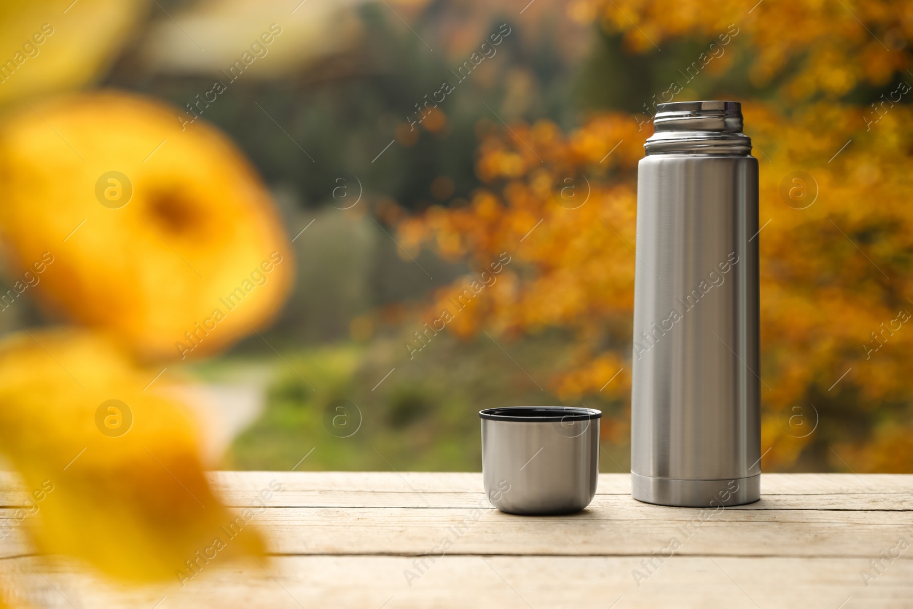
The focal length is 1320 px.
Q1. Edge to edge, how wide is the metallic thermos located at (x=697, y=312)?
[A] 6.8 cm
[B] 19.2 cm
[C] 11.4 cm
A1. A

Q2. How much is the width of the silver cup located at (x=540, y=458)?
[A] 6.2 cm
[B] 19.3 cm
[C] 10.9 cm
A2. A

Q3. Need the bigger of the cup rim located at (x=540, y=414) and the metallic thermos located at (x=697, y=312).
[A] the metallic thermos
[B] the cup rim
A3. A

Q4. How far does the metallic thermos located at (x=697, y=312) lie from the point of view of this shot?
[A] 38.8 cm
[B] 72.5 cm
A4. B

